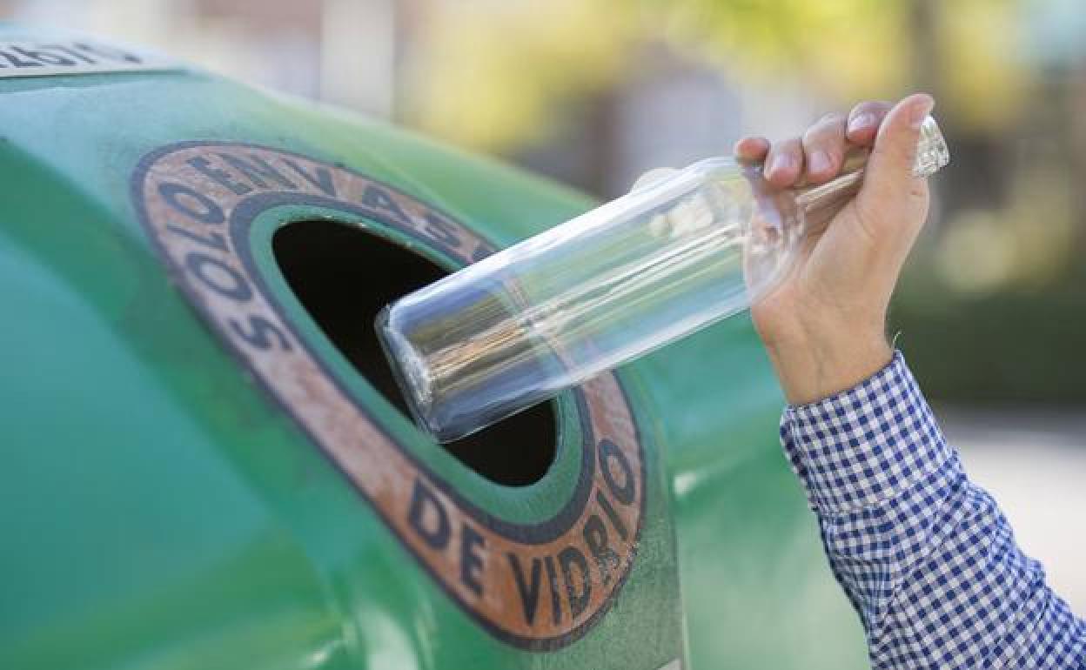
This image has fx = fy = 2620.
Q: How long is the oval label on bin @ 397,485 from one end to the other (m)?
A: About 0.30 m.
Q: How far should the jaws open to grab the shirt cuff @ 863,442 (m)?
A: About 0.08 m.
Q: What's the straight distance from the shirt cuff @ 863,442 over to the dark circular hole @ 350,314 (m)?
A: About 0.32 m.
Q: I need the width of the clear glass bottle @ 603,287. Report lengths in m.
A: About 0.08 m.
Q: What is the distance between the camera and the dark circular hole @ 350,314 (m)?
A: About 1.51 m.
Q: depth from camera for the shirt cuff @ 863,442
Report lengths in m.
A: About 1.36 m.
Q: The clear glass bottle @ 603,287 — how long is it (m)?
A: About 0.31 m.
Q: How far is the oval label on bin @ 397,485 to the clear glass bottle @ 603,287 (m)?
A: About 0.25 m.
